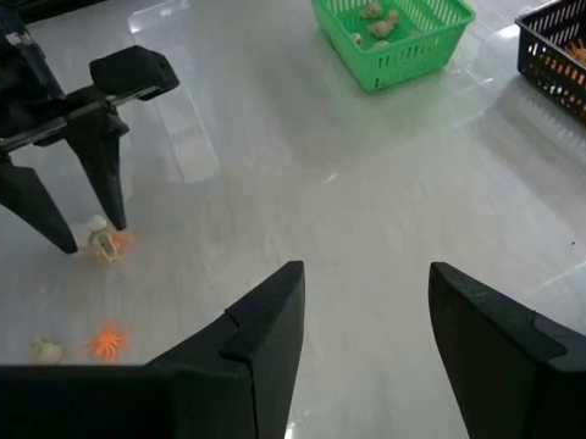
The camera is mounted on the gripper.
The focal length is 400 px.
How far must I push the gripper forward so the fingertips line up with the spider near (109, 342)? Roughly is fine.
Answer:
13cm
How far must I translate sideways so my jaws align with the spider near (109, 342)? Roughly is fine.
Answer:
17cm to the left
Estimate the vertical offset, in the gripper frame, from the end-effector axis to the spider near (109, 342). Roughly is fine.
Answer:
12cm down
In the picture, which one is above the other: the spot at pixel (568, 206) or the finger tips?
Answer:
the spot at pixel (568, 206)
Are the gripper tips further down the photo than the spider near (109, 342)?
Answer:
no
